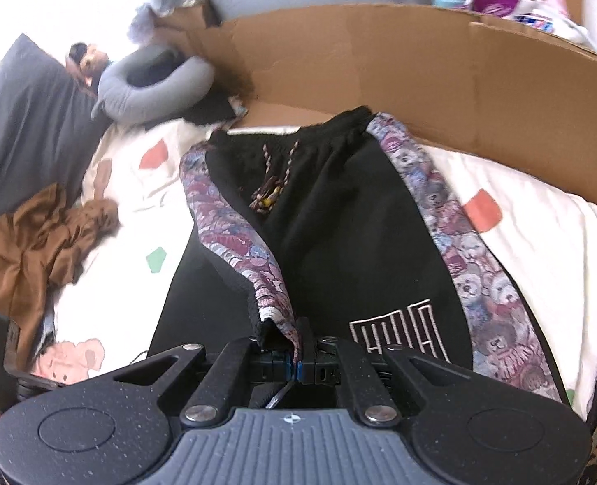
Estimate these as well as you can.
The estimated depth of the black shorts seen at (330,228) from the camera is 36 cm.
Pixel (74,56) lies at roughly 54 cm from the camera.
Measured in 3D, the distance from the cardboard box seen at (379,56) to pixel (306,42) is 15 cm.
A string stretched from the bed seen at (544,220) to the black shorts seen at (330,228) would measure 27 cm.
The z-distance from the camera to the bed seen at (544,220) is 28 cm.
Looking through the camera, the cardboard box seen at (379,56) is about 38 cm away.
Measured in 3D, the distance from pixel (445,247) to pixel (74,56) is 94 cm.
